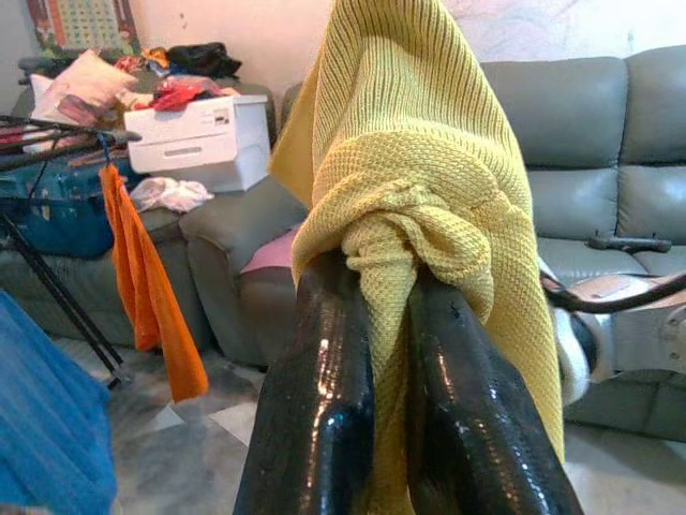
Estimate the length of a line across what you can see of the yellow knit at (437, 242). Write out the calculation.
True span ≈ 5.4 cm
Edge pixels: (294, 273), (532, 223)
Span in pixels = sqrt((532 - 294)^2 + (273 - 223)^2) = 243 px
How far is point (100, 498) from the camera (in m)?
0.846
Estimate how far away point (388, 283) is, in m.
0.074
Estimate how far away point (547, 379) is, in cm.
9.9
